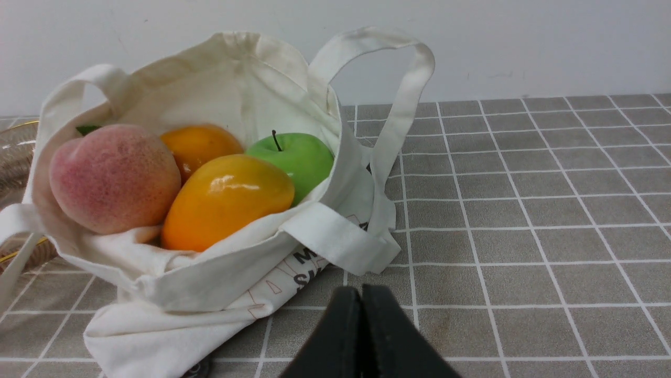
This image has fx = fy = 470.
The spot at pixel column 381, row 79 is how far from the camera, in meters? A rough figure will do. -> 0.56 m
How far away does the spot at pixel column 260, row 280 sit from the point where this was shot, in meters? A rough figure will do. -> 0.29 m
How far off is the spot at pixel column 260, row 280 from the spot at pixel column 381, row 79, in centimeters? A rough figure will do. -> 34 cm
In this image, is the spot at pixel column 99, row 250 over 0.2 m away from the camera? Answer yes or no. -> yes
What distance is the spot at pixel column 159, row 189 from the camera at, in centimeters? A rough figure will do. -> 29 cm
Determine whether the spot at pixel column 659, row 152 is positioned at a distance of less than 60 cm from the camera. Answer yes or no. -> yes
